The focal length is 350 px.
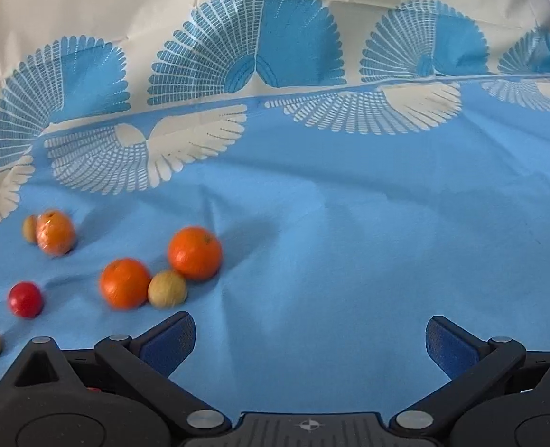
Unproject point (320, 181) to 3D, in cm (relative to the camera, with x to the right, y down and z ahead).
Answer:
(3.8, -3.6, 29.7)

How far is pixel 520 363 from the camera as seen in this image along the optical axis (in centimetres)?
6.8

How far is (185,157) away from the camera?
36.2cm

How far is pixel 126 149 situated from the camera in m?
0.391

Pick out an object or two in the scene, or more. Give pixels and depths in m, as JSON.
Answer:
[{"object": "longan", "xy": [166, 289], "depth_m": 0.218}]

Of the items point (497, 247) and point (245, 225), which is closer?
point (497, 247)

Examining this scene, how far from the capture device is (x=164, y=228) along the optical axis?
28.1cm

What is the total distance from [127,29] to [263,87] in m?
0.208

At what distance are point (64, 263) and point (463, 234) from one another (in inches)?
12.63

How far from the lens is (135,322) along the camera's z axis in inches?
8.45

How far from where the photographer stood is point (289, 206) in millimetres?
276

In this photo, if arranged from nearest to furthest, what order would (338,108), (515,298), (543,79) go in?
(515,298), (338,108), (543,79)

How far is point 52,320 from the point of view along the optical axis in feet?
0.725

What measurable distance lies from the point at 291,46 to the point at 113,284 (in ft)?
1.194

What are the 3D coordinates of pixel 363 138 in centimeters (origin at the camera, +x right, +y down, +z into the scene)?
(9.2, -9.0, 35.7)

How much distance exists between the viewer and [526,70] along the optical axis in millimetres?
513

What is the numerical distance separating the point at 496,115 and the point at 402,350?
14.14 inches

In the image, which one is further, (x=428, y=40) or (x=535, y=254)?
(x=428, y=40)
